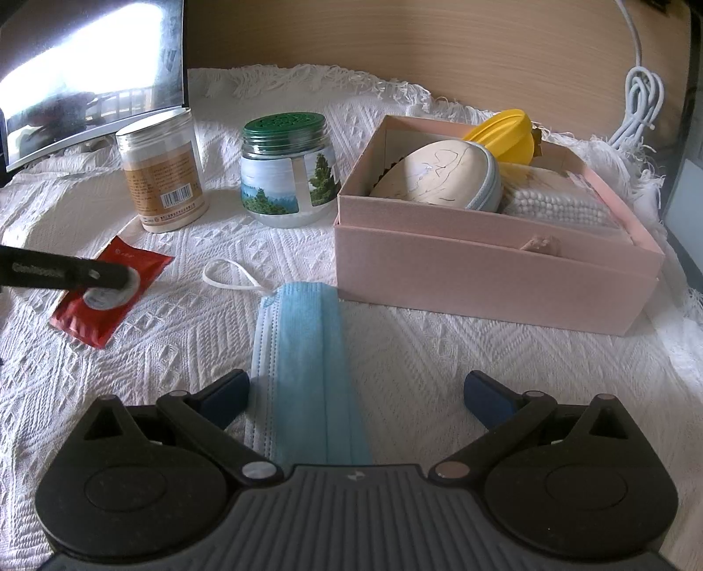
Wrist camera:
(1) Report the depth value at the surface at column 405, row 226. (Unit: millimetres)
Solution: ~154 millimetres
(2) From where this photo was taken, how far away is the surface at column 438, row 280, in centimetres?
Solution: ~17.1 centimetres
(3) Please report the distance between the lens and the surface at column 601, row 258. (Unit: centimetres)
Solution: ~13.9 centimetres
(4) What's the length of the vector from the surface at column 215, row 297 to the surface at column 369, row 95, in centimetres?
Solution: ~27.4 centimetres
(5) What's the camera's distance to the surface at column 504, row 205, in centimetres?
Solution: ~16.5 centimetres
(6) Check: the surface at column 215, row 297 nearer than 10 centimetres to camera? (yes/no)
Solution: no
